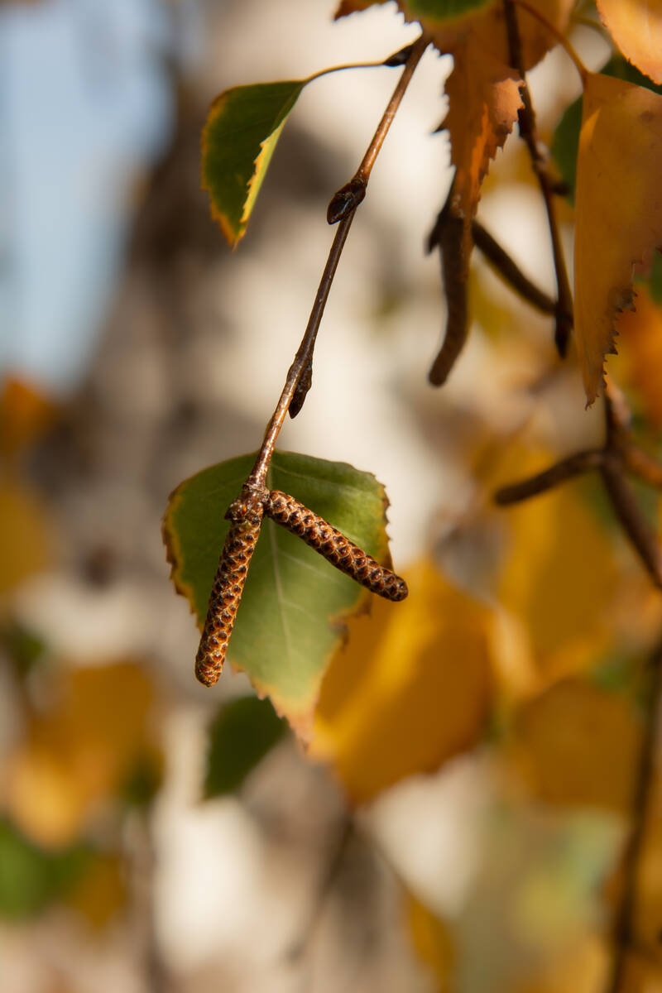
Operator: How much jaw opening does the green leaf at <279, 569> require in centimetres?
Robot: About 3.2 centimetres
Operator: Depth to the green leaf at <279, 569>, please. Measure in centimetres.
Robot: About 12.9 centimetres
